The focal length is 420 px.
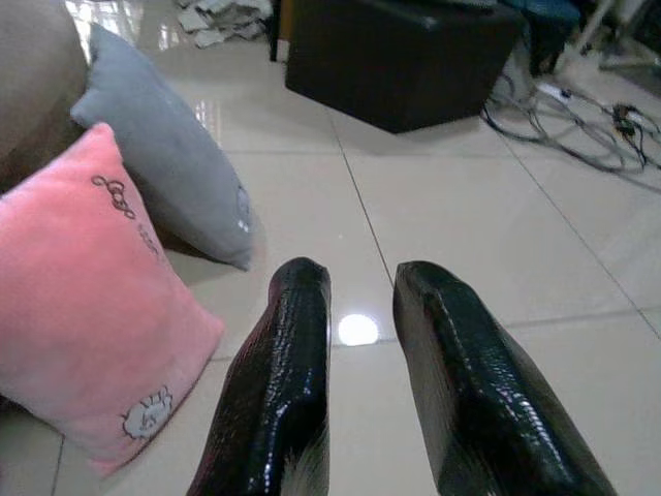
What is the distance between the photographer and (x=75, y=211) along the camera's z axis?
1.326ft

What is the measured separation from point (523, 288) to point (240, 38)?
1122mm

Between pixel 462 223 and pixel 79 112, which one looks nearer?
pixel 79 112

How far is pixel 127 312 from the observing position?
18.14 inches

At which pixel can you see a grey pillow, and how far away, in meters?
(169,155), 0.592 meters

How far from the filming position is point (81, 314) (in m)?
0.415

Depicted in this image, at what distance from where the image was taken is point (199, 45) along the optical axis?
1.260 metres

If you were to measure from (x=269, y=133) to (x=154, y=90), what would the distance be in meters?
0.456

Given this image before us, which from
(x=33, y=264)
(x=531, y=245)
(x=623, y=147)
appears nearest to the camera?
(x=33, y=264)

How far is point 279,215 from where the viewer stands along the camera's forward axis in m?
0.865

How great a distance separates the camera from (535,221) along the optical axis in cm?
97.4

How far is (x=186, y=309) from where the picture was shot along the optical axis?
1.931 ft

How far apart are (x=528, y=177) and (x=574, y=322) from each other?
432 millimetres

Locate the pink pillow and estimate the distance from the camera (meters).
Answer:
[87,311], 0.420 meters

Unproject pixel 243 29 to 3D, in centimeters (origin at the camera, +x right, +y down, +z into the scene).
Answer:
(-27.5, -68.4, 133.0)

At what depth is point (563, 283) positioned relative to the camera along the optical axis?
0.867 meters

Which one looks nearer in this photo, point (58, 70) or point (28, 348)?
point (28, 348)

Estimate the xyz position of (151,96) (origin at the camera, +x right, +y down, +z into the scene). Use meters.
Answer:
(-0.246, -0.204, 0.576)

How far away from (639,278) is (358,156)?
0.678 m
